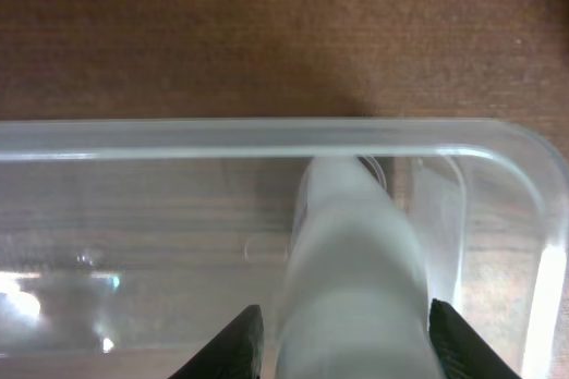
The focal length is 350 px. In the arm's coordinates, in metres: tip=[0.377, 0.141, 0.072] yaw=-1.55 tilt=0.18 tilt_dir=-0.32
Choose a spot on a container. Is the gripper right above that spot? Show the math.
Container: at (143, 214)
Where the gripper would land: (323, 224)
Error right in the picture: about -0.086 m
Error up in the picture: about 0.007 m
Picture right, in the arm's axes = (cos(yaw), sin(yaw)) = (cos(-1.55), sin(-1.55)) = (0.021, -1.000)
Picture up, in the arm's axes = (-sin(yaw), cos(yaw)) = (1.000, 0.021)
Move = error right * picture right + error up * picture up = -0.086 * (0.021, -1.000) + 0.007 * (1.000, 0.021) = (0.005, 0.086) m
Goal = tip + move = (0.377, 0.141) + (0.005, 0.086) = (0.382, 0.227) m
Distance to move = sqrt(0.005^2 + 0.086^2) = 0.086 m
Lined up (within 0.02 m)? 0.086 >= 0.02, so no
